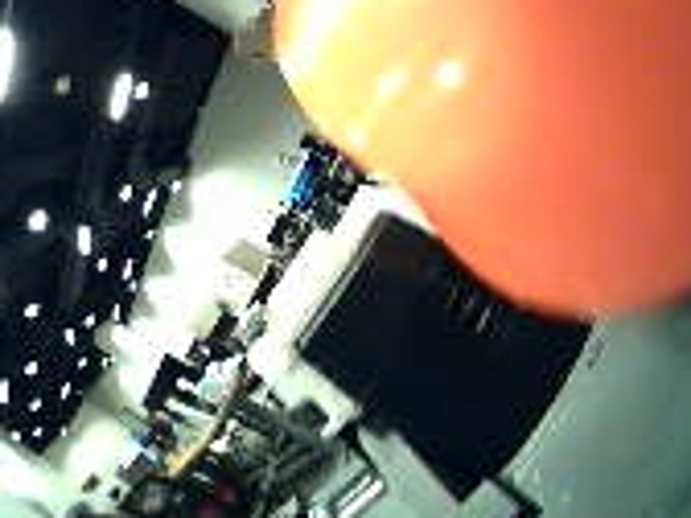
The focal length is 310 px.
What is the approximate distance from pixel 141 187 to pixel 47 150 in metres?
2.511

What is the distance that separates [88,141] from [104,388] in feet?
22.073

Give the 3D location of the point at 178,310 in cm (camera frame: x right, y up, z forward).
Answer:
(-380.6, -135.1, 667.1)

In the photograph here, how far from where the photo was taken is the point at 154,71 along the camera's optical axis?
12.183 ft

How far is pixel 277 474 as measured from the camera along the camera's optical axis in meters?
2.380

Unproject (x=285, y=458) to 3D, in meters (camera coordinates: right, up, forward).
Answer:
(-0.406, -1.790, 2.559)

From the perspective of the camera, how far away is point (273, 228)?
6.038 metres

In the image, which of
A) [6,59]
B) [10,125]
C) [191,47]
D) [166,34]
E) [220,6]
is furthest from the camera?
[191,47]

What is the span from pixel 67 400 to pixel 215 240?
5682 mm

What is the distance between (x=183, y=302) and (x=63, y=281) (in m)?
2.997

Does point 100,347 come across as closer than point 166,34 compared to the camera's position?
No

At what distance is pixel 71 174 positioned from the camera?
3.123m

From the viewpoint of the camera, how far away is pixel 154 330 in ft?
22.290

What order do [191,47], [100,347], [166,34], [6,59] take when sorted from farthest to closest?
[100,347] → [191,47] → [166,34] → [6,59]

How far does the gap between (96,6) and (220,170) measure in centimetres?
419.9

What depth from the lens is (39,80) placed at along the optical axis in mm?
1867

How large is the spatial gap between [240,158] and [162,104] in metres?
2.002

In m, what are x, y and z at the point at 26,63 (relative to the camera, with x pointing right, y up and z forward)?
(-3.113, 1.933, 1.603)

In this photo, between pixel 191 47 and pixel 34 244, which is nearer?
pixel 34 244

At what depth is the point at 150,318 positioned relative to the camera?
676.8 cm

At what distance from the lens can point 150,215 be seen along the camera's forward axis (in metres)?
5.920

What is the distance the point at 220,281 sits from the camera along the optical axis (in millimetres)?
6200
